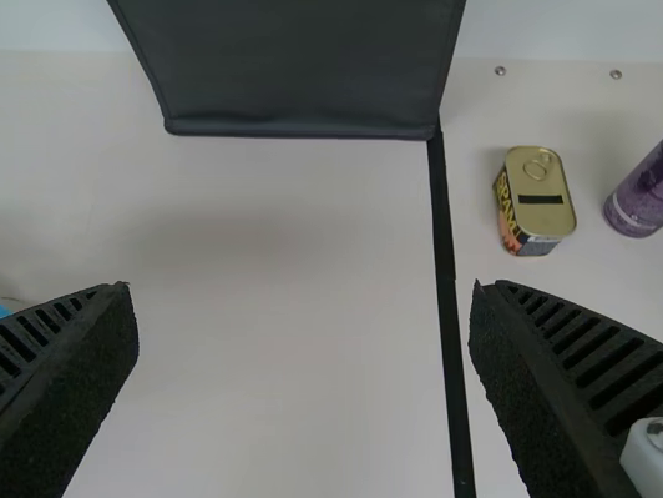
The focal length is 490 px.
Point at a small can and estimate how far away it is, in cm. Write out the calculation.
Location: (532, 196)
Endpoints: (522, 147), (544, 254)
Size in pixels = √((544 - 522)² + (254 - 147)²) = 109 px
Actual size ≈ 10.9 cm
Distance = focal length × actual size / size in pixels = 490 × 10.9 / 109 = 49.0 cm
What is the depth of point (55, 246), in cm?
47.9
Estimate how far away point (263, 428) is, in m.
0.41
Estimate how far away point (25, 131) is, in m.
0.54
